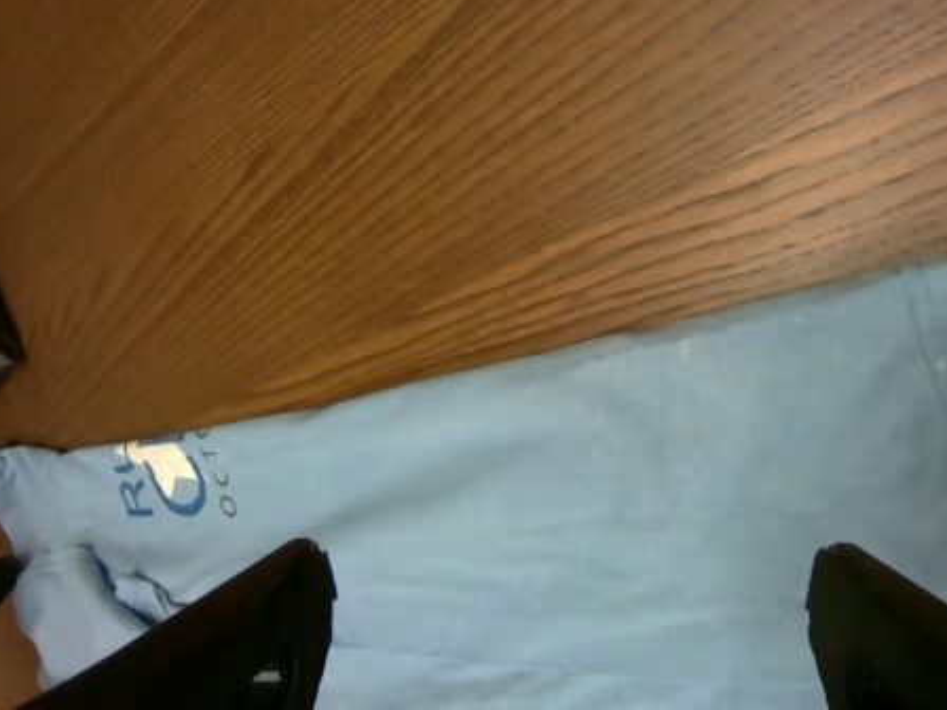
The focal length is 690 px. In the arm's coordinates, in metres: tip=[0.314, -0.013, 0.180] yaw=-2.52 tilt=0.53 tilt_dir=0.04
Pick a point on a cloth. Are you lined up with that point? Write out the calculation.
Cloth: at (571, 506)
Spot straight below the gripper: (788, 355)
Error right in the picture ≈ -0.091 m
Error up in the picture ≈ -0.077 m
Picture right, in the arm's axes = (cos(yaw), sin(yaw)) = (cos(-2.52), sin(-2.52)) = (-0.813, -0.582)
Picture up, in the arm's axes = (-sin(yaw), cos(yaw)) = (0.582, -0.813)
Move = error right × picture right + error up × picture up = -0.091 × (-0.813, -0.582) + (-0.077) × (0.582, -0.813) = (0.029, 0.116) m
Target = tip + move = (0.314, -0.013) + (0.029, 0.116) = (0.343, 0.103) m
Distance to move = √(0.029² + 0.116²) = 0.120 m
Lined up (within 0.02 m)? 0.120 ≥ 0.02, so no
